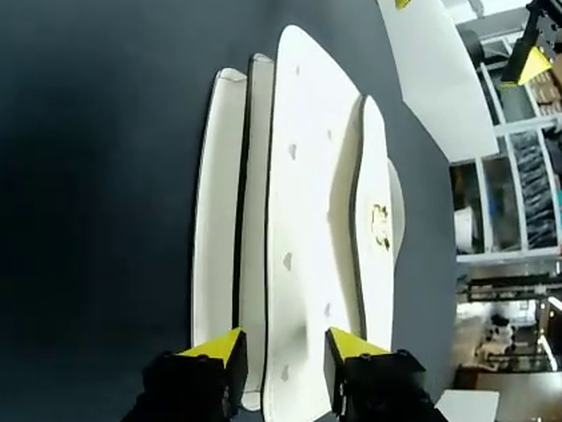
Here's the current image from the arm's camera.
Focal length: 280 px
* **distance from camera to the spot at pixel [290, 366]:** 0.106 m.
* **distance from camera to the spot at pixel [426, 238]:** 0.408 m.
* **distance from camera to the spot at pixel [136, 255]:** 0.119 m.
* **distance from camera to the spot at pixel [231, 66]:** 0.175 m.
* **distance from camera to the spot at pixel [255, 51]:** 0.193 m.
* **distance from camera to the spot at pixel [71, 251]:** 0.097 m.
